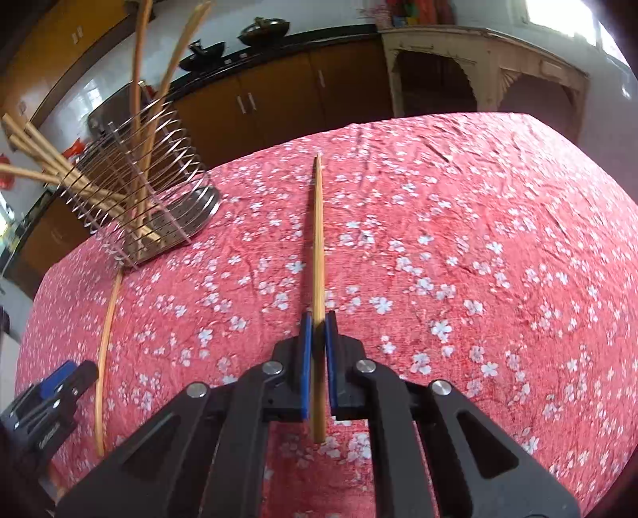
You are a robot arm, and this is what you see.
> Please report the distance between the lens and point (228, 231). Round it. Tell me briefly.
The camera sees point (228, 231) at a depth of 21 centimetres.
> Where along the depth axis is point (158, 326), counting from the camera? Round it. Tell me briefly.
Along the camera's viewing axis, point (158, 326) is 16 centimetres out.
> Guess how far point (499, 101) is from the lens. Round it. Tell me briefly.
Relative to the camera, point (499, 101) sits at a depth of 47 centimetres.
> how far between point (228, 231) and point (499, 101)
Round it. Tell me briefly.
In the real scene, point (228, 231) and point (499, 101) are separated by 83 centimetres, point to point.
